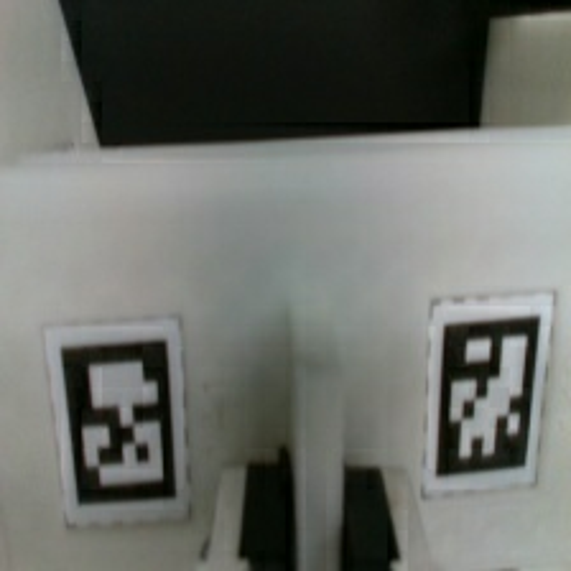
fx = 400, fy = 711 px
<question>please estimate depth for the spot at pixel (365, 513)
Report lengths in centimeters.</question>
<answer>9.5 cm</answer>
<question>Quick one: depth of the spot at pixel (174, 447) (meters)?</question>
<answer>0.113 m</answer>
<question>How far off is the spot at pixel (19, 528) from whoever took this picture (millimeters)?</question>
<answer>115 mm</answer>
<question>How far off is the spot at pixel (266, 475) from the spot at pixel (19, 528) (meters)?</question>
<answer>0.074 m</answer>
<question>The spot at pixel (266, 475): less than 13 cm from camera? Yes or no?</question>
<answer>yes</answer>
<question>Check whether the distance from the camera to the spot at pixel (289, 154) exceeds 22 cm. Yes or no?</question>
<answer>no</answer>
